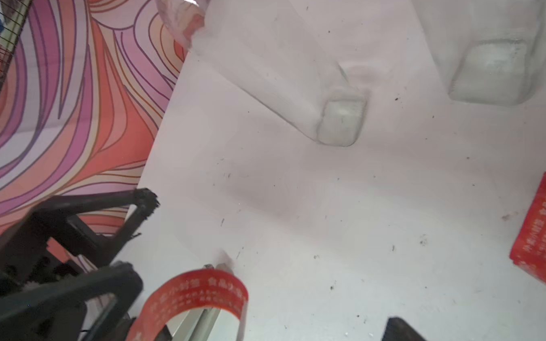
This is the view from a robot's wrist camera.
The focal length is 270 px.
Please compute the straight-line distance between the spot at <239, 153> and the spot at <527, 197>.
A. 31.3 cm
B. 15.0 cm
A
Please compute the straight-line distance between the spot at <384, 73> and the spot at <509, 162>.
A. 8.8 cm
B. 5.7 cm
C. 13.6 cm
D. 3.7 cm
C
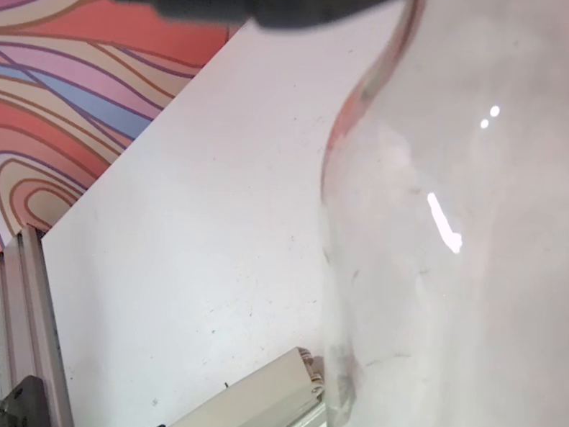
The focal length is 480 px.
Please compute the straight-line distance between the spot at <56, 278> and the spot at <231, 101>.
A. 23.7 cm
B. 16.6 cm
A
Please compute the straight-line distance between the spot at <202, 199> and the spot at <102, 152>.
A. 39.0 cm
B. 71.6 cm
C. 21.2 cm
C
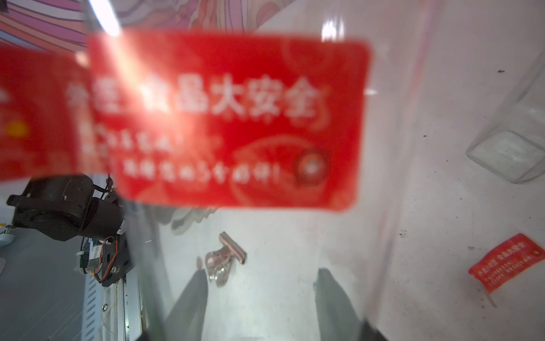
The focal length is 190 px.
Please compute the straight-line distance between the spot at <457, 185> and the spot at <436, 40>.
A. 40.0 cm
B. 14.8 cm
C. 24.4 cm
D. 65.7 cm
C
Please compute the straight-line distance between the spot at <68, 226> and the spot at <483, 327>.
A. 75.6 cm
B. 49.0 cm
C. 31.8 cm
D. 20.6 cm
B
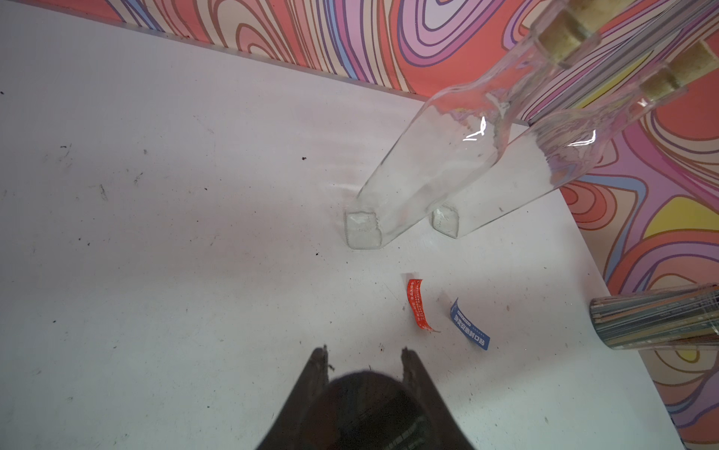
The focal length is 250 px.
Please compute the straight-line distance between the spot at <170, 124> and the spot at <92, 14>.
A. 26.6 cm
B. 39.6 cm
C. 17.9 cm
C
Please compute the straight-line distance between the spot at <182, 111> and the spot at <245, 174>.
A. 5.1 cm
B. 10.2 cm
C. 2.5 cm
D. 20.5 cm
B
